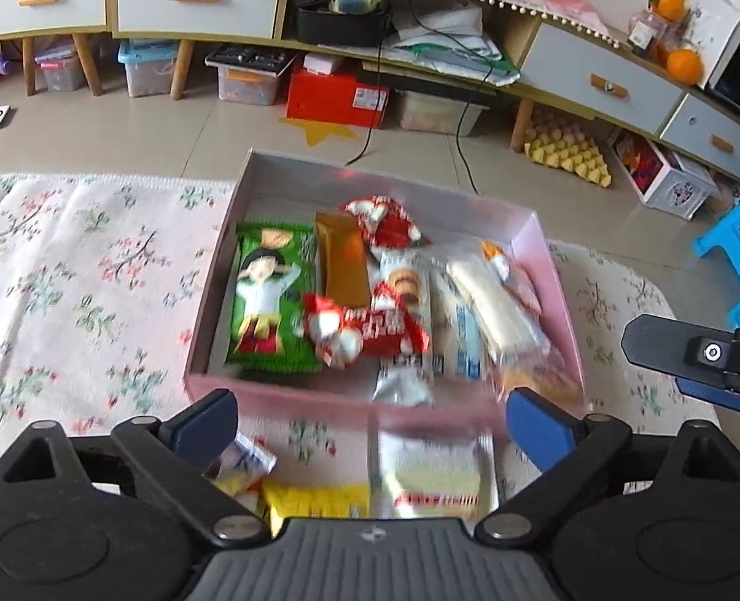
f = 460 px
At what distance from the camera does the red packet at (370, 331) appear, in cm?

about 25.9 centimetres

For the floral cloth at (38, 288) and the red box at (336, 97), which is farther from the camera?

the red box

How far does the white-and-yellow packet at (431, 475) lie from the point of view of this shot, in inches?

about 10.1 inches

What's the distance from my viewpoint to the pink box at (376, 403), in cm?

about 24.1 centimetres

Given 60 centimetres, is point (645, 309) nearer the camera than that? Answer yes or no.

yes

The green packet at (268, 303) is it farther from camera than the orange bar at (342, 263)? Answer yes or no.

no

